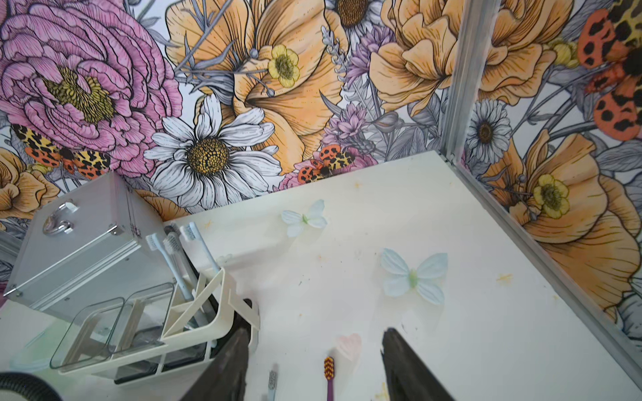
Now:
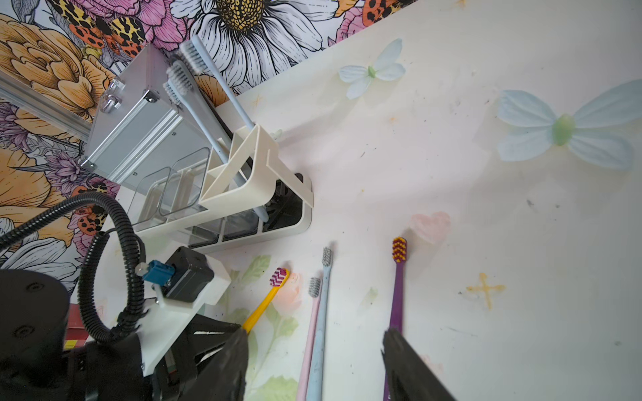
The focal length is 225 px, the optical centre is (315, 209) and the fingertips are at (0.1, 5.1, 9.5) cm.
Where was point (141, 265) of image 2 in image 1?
out of view
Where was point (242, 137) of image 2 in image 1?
[209, 278]
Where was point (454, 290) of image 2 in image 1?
[367, 398]
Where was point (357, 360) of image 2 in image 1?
out of view
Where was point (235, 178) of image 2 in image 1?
[196, 313]
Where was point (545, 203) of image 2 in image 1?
[410, 326]
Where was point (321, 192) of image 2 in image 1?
[267, 315]
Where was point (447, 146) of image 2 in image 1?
[355, 282]
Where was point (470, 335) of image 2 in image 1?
out of view
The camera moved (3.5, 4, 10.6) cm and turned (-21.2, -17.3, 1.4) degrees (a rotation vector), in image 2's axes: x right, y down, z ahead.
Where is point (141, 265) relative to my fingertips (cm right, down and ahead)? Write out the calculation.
Match in image 1: out of view, so can't triangulate
Depth ≈ 16.5 cm
Right of the camera ≈ -12.8 cm
Down from the camera ≈ 3.8 cm
Offset = (right, down, depth) − fingertips = (-12.8, 3.8, 16.5) − (0.1, 5.1, 9.5) = (-12.9, -1.3, 7.0) cm
Between the fingers? no
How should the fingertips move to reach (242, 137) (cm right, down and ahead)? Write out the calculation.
Match in image 1: (209, 278)
Lens distortion: small, but non-square pixels can throw off triangulation
Depth ≈ 25.8 cm
Right of the camera ≈ -8.3 cm
Down from the camera ≈ -7.7 cm
Offset = (right, down, depth) − fingertips = (-8.3, -7.7, 25.8) − (0.1, 5.1, 9.5) = (-8.4, -12.8, 16.3) cm
Between the fingers? no
